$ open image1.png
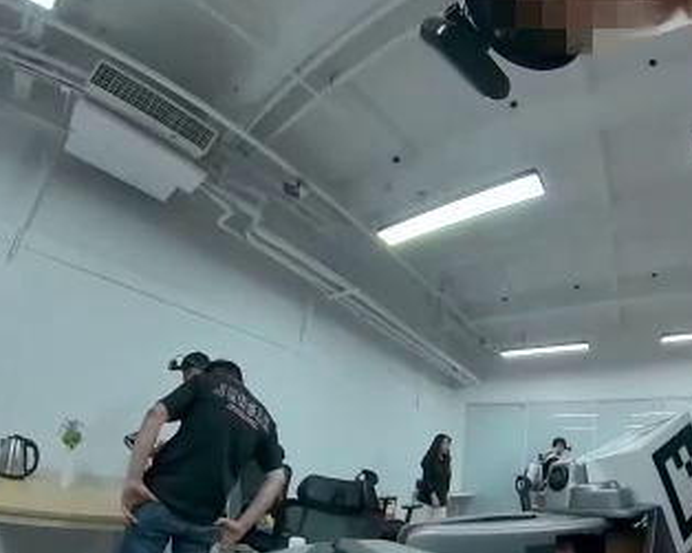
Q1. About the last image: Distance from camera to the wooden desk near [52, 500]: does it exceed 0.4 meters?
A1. Yes

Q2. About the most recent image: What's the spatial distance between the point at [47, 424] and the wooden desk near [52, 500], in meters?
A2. ~1.0 meters

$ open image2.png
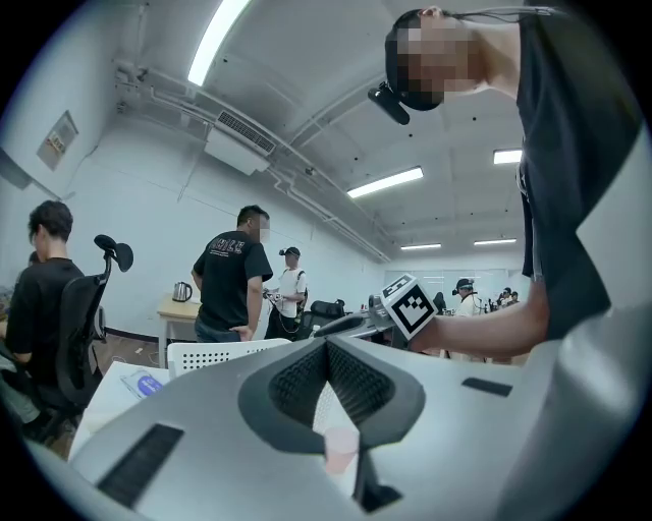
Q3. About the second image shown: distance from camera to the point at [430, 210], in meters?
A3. ~3.9 meters

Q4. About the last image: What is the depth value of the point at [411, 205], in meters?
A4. ~3.9 meters

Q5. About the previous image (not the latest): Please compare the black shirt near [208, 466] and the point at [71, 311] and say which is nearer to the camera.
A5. The black shirt near [208, 466]

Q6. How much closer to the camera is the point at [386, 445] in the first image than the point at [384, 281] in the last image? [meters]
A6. 1.9 meters

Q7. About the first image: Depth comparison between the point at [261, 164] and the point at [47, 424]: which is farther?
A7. The point at [261, 164]

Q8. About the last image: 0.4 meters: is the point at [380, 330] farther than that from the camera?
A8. No

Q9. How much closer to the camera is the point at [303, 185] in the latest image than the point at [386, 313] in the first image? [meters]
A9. 0.7 meters

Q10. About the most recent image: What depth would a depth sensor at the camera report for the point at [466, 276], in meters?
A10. ~4.2 meters

